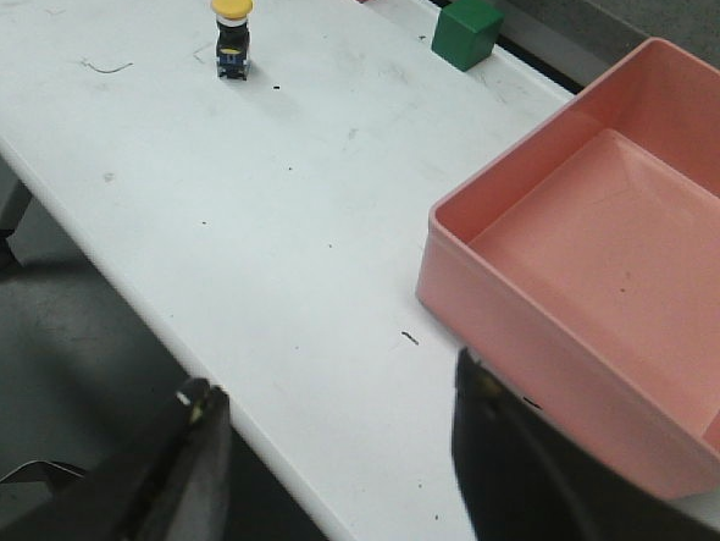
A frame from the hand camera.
forward reach from the fingertips to the pink bin @ 571,260 (cm) = 37.4
the pink bin @ 571,260 horizontal side vs hand = right
